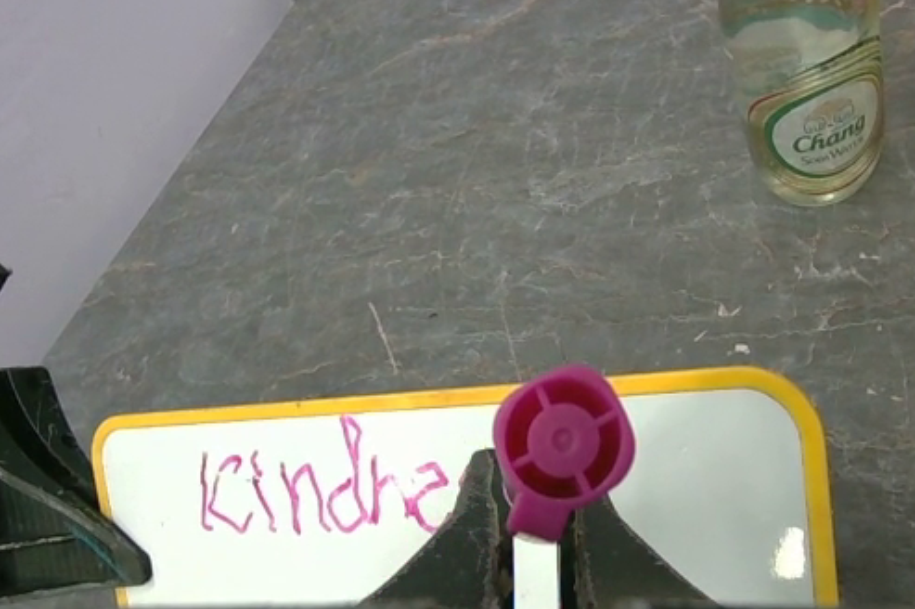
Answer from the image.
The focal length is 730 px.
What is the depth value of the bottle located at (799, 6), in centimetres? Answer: 28.8 centimetres
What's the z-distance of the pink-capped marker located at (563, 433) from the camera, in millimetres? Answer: 99 millimetres
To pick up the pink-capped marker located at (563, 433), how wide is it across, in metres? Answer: 0.018 metres
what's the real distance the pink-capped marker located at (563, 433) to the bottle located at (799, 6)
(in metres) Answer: 0.265 metres
